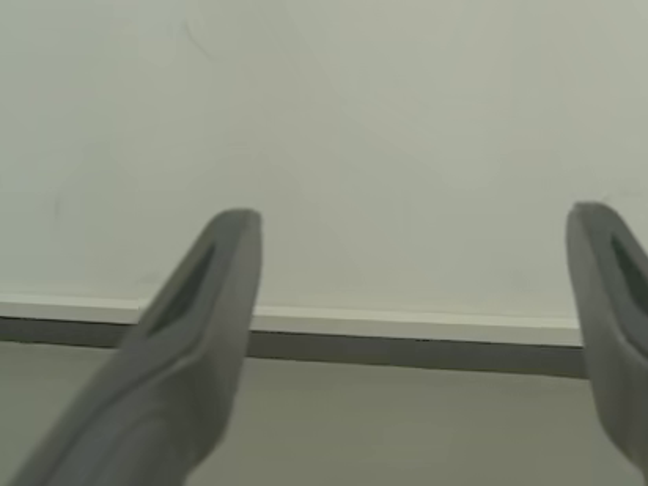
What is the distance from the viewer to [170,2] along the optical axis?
662 mm

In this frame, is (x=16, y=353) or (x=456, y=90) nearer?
(x=456, y=90)

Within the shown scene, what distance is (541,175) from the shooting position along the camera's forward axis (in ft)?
2.07

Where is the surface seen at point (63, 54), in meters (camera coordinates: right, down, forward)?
(-0.231, -0.171, 0.725)

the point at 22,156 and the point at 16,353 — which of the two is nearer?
the point at 22,156

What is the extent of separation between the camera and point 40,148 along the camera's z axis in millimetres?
791

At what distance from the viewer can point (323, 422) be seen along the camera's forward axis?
0.76m

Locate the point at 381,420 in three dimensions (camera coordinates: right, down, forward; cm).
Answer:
(5.6, 17.0, 74.0)

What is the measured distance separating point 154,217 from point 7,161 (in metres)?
0.16

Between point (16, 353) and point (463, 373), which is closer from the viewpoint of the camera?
point (463, 373)

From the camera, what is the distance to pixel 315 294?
0.78 m

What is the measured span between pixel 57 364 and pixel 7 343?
8.6 centimetres

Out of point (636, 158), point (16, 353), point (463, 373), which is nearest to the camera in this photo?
point (636, 158)

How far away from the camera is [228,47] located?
0.67 meters

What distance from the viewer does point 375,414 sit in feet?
2.45

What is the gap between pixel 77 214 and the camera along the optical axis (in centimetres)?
82.1

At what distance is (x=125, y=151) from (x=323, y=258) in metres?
0.21

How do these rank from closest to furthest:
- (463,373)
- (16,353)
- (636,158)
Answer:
(636,158) < (463,373) < (16,353)

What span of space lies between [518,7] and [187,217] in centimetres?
38.3

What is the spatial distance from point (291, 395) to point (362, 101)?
0.32m

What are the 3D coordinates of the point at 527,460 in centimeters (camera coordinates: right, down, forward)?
(17.9, 19.2, 66.3)

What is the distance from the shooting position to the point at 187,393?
92 millimetres

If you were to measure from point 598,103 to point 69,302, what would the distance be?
0.61 meters
